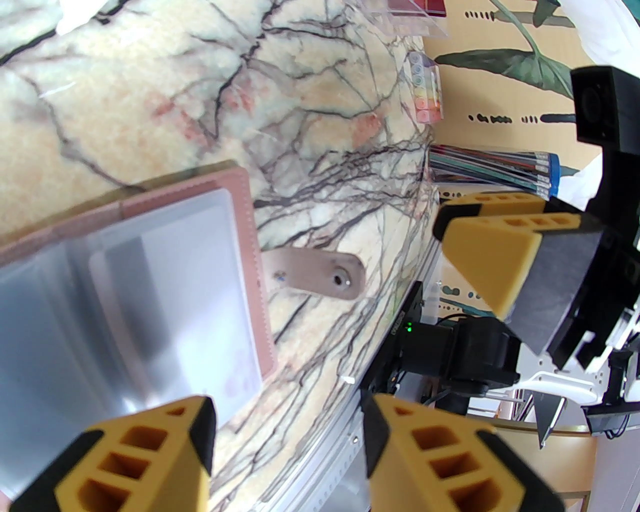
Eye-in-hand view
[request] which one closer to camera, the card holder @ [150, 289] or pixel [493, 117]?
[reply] the card holder @ [150, 289]
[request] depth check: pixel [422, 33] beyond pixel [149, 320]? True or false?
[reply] true
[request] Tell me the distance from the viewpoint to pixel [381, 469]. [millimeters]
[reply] 69 mm
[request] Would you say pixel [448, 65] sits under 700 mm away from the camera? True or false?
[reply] true
